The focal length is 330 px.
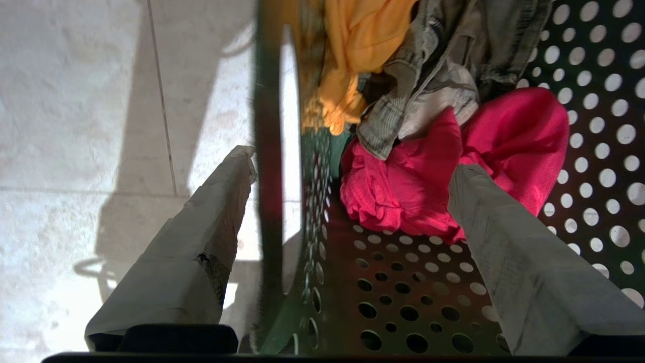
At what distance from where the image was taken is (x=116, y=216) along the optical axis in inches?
19.68

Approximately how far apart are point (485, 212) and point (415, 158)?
0.240 metres

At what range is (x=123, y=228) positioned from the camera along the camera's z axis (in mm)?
511

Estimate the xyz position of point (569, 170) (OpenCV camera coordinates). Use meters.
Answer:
(0.242, -0.014, 0.318)

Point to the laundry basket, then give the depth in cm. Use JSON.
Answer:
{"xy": [403, 282], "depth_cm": 31.8}

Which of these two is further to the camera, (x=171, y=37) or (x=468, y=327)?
(x=171, y=37)

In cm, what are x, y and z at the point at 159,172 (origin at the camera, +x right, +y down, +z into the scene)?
(-23.2, -1.8, 47.3)

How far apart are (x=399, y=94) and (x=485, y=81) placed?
150 millimetres

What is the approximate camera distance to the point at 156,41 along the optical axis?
15.87 inches

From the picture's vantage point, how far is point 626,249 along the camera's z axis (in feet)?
0.847

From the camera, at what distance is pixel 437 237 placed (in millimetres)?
374

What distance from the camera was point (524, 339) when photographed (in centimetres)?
8.1

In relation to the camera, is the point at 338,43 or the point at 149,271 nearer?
the point at 149,271

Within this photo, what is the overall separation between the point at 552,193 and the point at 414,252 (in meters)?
0.152

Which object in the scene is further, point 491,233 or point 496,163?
point 496,163

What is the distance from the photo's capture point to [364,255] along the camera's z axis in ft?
1.125

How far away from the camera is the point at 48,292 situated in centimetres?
56.7
